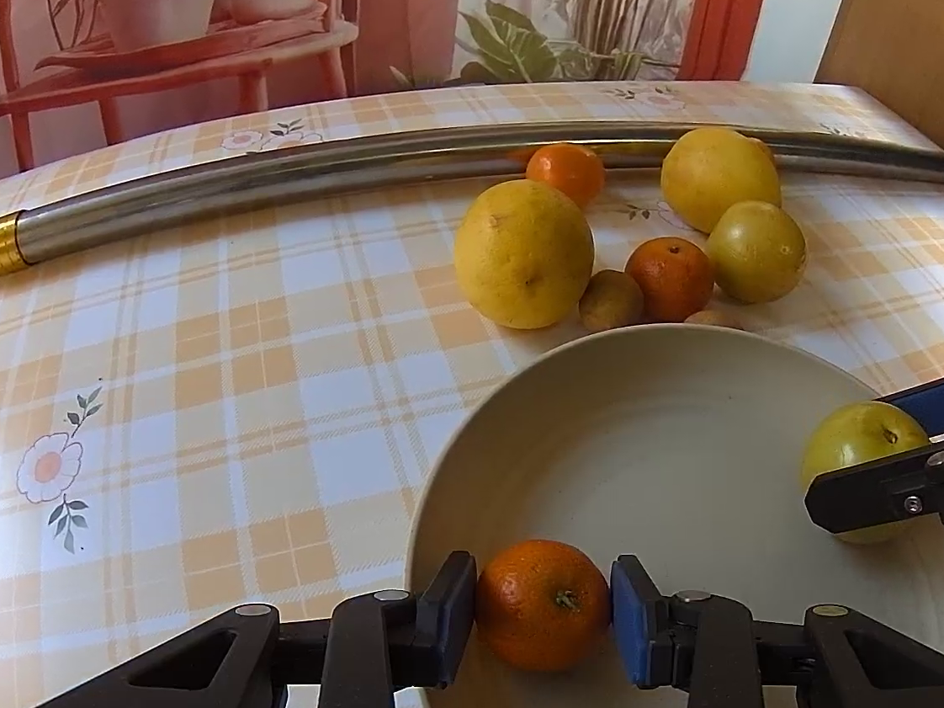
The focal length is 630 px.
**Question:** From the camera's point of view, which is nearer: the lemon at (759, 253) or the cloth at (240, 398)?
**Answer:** The cloth

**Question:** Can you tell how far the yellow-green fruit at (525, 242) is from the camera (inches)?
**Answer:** 8.4 inches

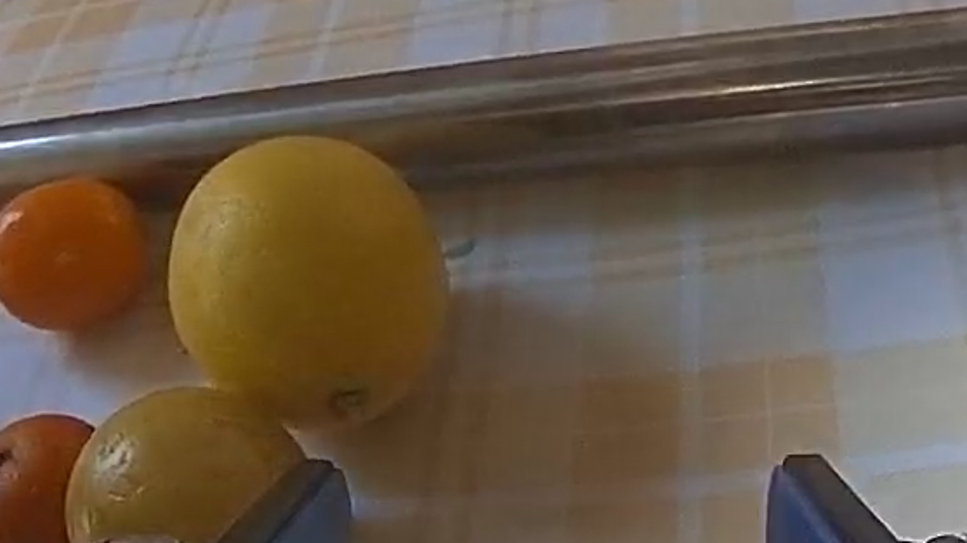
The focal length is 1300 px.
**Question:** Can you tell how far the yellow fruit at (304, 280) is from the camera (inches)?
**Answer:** 9.0 inches

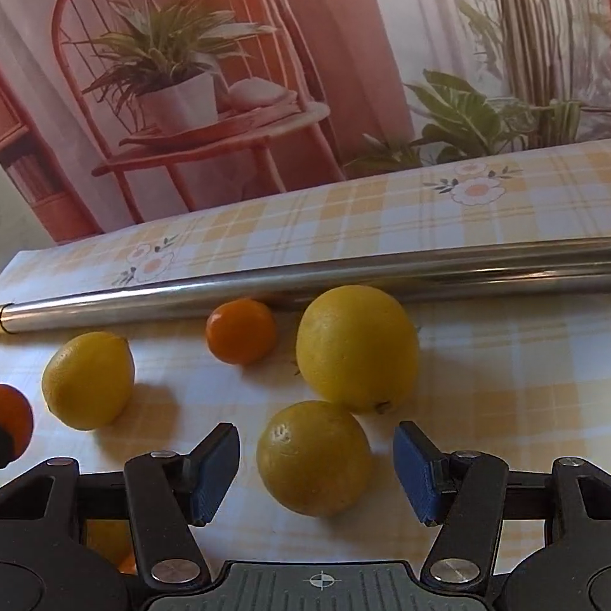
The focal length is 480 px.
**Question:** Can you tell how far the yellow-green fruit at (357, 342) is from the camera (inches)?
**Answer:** 7.5 inches

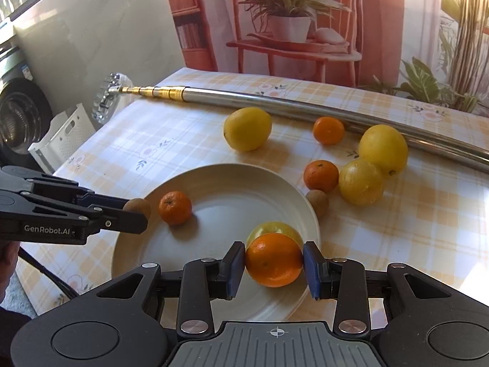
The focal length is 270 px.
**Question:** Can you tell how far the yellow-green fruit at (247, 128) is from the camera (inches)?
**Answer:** 12.4 inches

